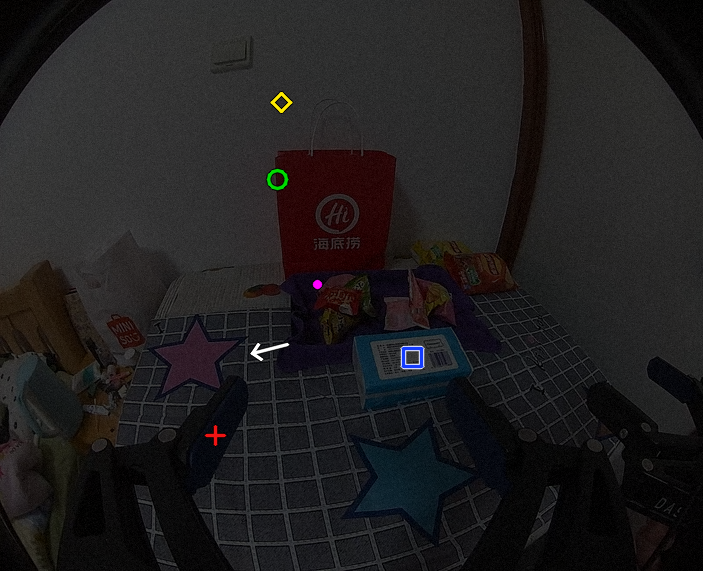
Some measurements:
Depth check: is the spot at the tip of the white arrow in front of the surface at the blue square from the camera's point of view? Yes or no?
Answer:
no
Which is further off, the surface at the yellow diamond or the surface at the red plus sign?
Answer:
The surface at the yellow diamond, it's more distant.
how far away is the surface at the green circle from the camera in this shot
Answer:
43.2 cm from the camera.
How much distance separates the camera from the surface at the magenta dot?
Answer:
Estimated at 53.8 cm.
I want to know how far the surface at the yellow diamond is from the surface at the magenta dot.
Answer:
I'd say 40.0 cm.
